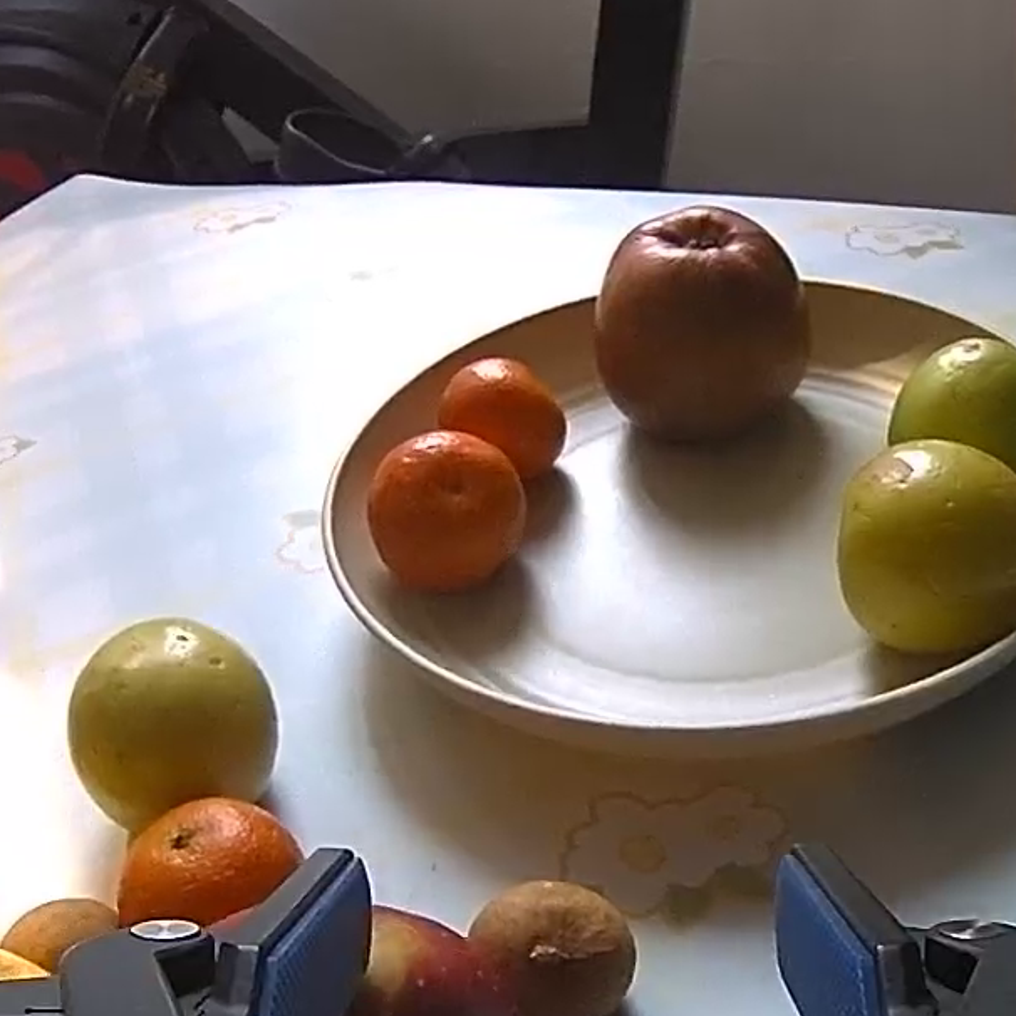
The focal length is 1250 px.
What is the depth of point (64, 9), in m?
0.932
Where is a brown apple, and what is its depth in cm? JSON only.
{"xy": [701, 321], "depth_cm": 32.2}
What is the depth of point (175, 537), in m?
0.354
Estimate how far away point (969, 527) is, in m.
0.243
